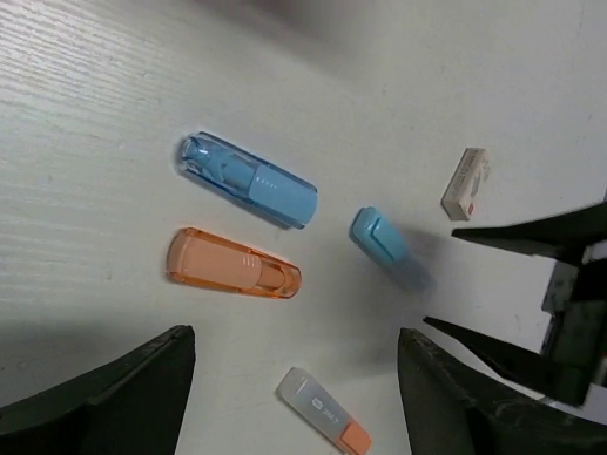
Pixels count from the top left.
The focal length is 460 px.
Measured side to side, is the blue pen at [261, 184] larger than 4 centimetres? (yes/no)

No

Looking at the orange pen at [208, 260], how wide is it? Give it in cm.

2.4 centimetres

